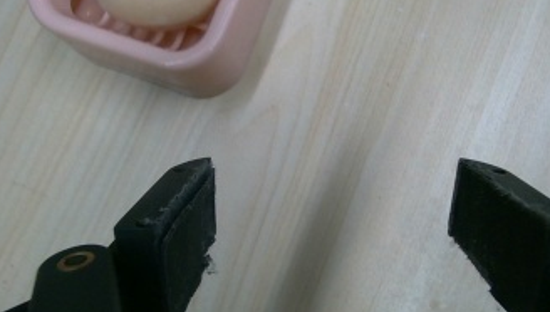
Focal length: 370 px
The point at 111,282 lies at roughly 62 millimeters from the camera.
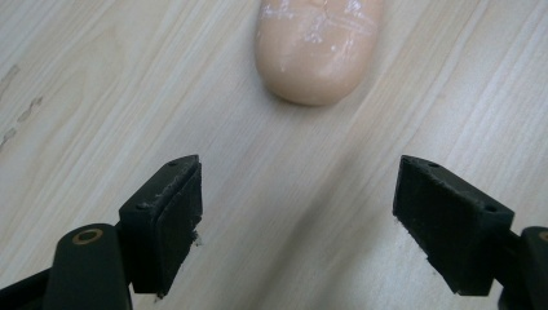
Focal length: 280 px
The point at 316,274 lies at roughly 134 millimeters from the camera.
